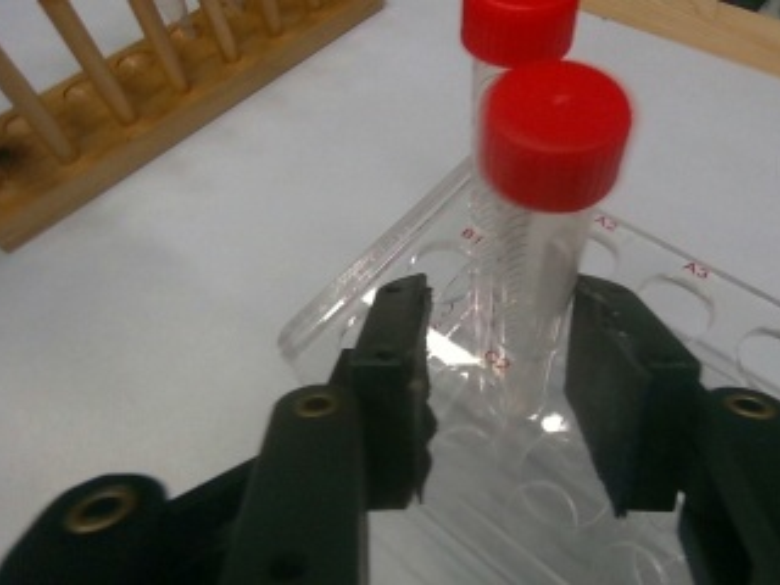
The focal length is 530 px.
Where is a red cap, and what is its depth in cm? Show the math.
Location: (556, 110)
Edges: (534, 207), (571, 61)
Span in pixels = √((571 − 534)² + (207 − 61)²) = 151 px
Actual span ≈ 2.2 cm
Distance from the camera = focal length × actual span / span in pixels = 530 × 2.2 / 151 = 7.7 cm
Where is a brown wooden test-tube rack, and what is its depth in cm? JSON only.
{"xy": [20, 169], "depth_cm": 22.9}
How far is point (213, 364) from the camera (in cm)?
19.3
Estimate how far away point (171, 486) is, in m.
0.169
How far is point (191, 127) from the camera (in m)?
0.259
